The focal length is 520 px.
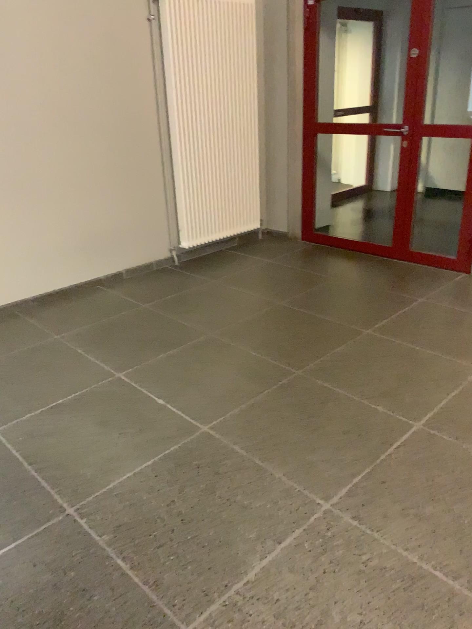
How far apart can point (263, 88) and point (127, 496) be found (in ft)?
12.8

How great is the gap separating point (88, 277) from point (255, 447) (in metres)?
2.45

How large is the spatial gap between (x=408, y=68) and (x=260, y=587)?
374 centimetres

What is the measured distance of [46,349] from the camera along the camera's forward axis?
319 centimetres

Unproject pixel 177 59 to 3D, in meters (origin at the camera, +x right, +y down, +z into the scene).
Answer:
(-0.46, -1.96, 4.12)

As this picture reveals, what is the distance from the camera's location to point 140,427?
243cm

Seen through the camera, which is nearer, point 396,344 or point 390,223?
point 396,344

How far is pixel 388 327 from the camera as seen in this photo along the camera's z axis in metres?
3.29

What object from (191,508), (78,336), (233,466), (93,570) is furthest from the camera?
(78,336)

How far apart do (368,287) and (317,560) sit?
2.53m

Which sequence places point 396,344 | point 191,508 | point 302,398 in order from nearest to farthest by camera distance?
point 191,508 < point 302,398 < point 396,344

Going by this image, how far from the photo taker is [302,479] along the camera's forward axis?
206 cm

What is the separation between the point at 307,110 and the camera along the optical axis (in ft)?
15.4

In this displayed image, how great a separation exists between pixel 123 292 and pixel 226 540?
8.41 feet

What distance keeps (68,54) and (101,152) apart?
0.69 m

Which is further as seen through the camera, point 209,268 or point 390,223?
point 390,223

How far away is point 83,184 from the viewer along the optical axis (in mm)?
3939

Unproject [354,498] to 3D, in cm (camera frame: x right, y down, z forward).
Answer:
(45, 72, 195)

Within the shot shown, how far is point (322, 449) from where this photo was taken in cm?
223

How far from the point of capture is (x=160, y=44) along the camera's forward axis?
3986 millimetres

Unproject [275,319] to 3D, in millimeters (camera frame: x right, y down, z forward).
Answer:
(269, 79, 3471)

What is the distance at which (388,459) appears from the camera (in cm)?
214

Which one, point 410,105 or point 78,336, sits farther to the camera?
point 410,105
